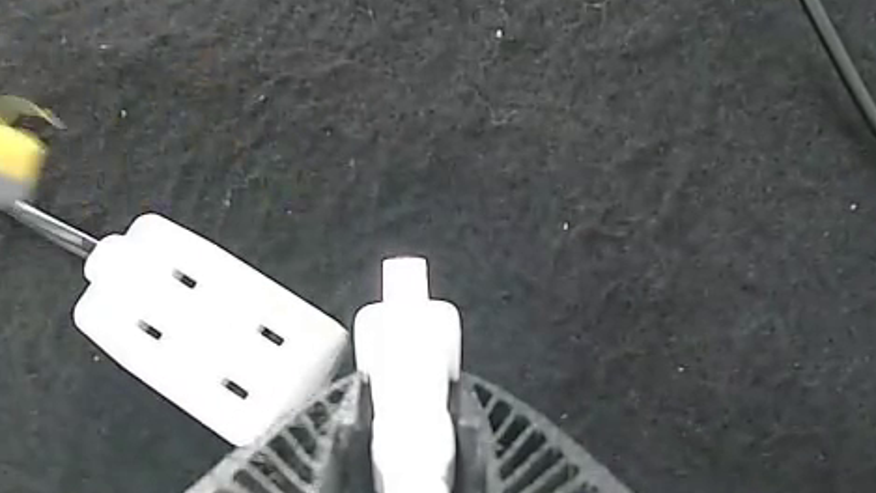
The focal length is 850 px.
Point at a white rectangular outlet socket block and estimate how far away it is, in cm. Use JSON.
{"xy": [236, 350], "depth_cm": 16.3}
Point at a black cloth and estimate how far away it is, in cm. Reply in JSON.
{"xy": [542, 75], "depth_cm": 18.5}
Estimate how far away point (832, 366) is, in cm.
16.7
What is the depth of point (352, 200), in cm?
18.5
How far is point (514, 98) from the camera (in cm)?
18.5
